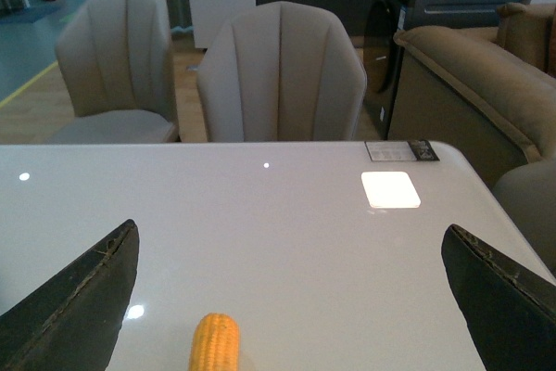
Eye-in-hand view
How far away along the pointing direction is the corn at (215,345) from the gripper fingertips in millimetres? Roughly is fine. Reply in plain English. That'd be 144 mm.
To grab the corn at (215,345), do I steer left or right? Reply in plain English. Hmm, left.
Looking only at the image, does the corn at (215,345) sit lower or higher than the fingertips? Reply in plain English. The corn at (215,345) is lower in the image.
